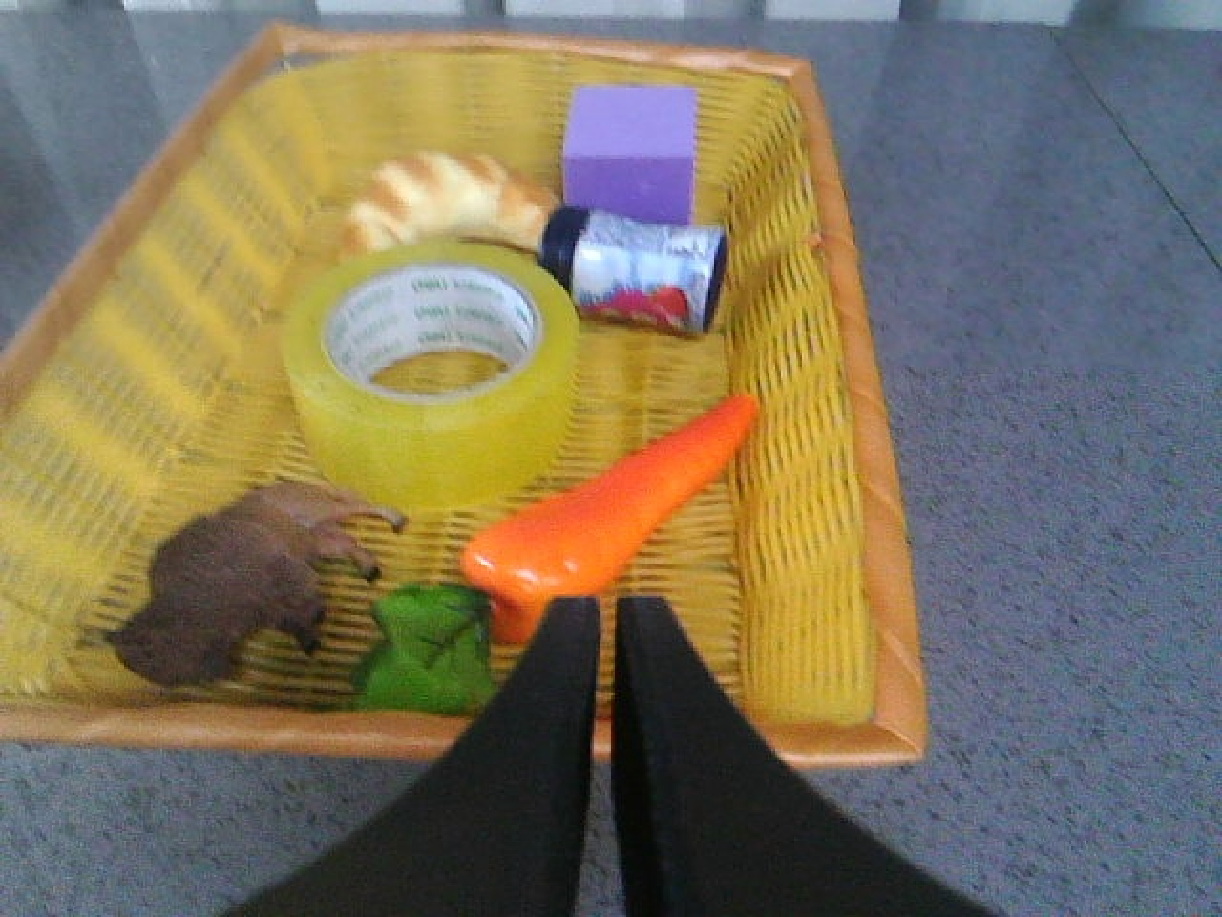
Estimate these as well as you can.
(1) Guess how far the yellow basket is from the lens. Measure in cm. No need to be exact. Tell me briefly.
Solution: 35 cm.
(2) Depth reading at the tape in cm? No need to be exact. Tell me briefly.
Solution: Somewhere near 33 cm.
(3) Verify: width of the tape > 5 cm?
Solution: Yep
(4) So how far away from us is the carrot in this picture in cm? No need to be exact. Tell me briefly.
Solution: I'd say 30 cm.
